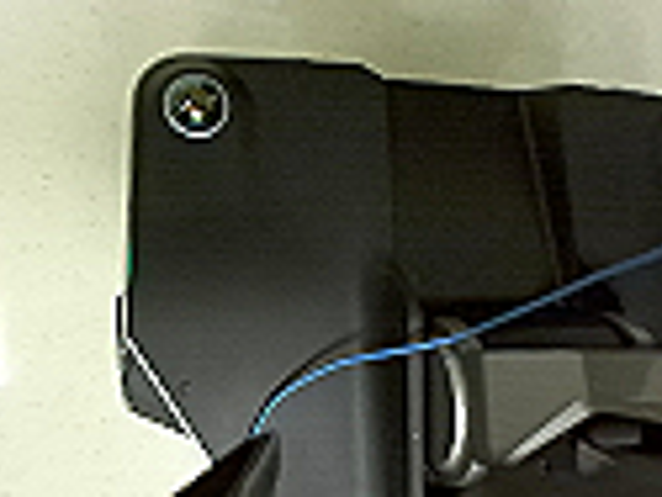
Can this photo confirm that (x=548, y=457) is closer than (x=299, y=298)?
Yes

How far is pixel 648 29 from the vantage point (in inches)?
35.86

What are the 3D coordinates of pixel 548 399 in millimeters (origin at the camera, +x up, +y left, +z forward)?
(-94, -135, 295)

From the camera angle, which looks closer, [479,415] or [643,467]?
[643,467]

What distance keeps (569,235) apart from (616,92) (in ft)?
0.571

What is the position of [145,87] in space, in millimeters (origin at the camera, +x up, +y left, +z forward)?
(137, 157, 413)

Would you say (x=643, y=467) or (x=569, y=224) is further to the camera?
(x=569, y=224)

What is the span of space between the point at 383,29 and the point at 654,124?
425 millimetres

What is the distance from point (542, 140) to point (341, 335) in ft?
1.025

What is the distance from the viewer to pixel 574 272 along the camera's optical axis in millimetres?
480

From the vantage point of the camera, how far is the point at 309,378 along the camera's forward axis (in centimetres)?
39.2

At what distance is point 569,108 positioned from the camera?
1.650 ft

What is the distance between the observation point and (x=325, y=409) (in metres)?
0.390

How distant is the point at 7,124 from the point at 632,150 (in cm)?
77.9

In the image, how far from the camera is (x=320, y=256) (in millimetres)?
418

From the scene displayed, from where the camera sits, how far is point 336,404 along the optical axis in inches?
15.42

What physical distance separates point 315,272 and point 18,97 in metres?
0.530

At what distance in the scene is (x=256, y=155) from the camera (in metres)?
0.425

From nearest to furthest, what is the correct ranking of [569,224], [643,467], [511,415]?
[643,467] → [511,415] → [569,224]

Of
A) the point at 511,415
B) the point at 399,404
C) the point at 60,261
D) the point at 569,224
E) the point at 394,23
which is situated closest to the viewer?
the point at 511,415

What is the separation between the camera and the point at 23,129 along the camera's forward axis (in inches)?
26.21

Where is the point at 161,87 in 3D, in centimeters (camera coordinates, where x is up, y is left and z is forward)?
(13.7, 14.3, 41.3)

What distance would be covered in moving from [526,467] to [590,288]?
0.250 m
